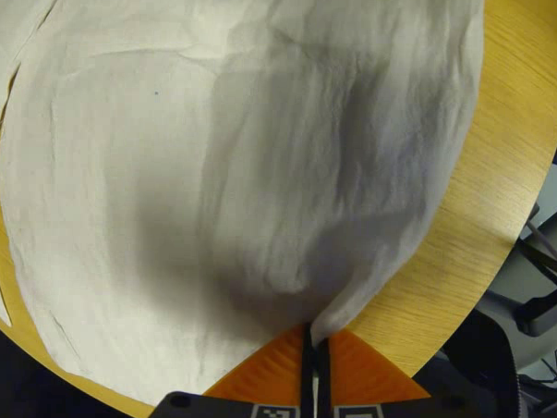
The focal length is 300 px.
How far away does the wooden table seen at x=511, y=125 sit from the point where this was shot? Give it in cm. 9.9 cm
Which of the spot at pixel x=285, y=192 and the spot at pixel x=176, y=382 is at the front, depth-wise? the spot at pixel x=285, y=192
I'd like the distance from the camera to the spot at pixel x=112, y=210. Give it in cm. 13.3 cm
